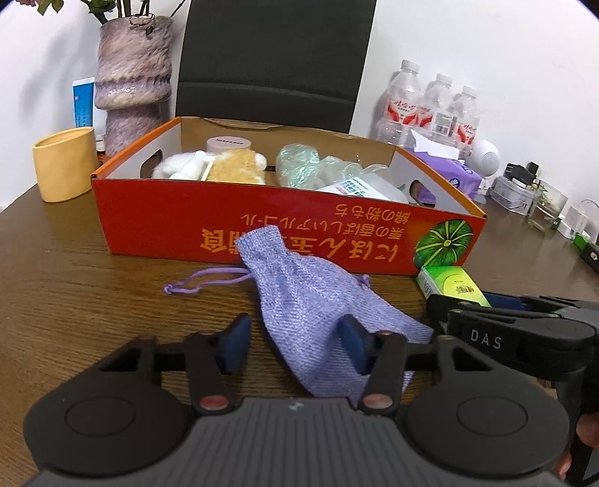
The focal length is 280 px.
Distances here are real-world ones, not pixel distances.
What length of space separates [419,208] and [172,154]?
0.299 m

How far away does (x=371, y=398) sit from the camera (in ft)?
0.200

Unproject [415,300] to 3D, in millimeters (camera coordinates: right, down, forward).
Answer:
(97, 39, 211)

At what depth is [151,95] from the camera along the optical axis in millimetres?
321

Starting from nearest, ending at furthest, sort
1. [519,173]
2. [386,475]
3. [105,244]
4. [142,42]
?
1. [386,475]
2. [105,244]
3. [142,42]
4. [519,173]

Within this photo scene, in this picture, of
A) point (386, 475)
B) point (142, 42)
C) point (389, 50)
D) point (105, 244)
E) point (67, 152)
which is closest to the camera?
point (386, 475)

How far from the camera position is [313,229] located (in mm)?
196

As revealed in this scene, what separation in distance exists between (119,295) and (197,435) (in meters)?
0.159

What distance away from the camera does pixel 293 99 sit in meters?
0.337

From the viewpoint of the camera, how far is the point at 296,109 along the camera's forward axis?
0.345 metres

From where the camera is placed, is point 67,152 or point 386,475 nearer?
point 386,475

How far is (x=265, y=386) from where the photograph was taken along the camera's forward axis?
0.136 m

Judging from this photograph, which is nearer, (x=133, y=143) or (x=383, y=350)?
(x=383, y=350)

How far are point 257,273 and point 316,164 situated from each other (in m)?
0.188

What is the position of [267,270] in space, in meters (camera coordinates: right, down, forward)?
(-0.016, 0.010, 0.156)

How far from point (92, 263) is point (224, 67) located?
0.945 ft

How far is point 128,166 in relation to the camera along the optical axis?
0.682ft

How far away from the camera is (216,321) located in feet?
0.548

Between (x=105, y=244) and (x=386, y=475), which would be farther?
(x=105, y=244)

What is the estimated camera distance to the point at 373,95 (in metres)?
0.445

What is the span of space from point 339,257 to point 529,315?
0.472ft

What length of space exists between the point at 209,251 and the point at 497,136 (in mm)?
662

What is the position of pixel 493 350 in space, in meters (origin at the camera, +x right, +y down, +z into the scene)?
(0.098, 0.049, 0.108)
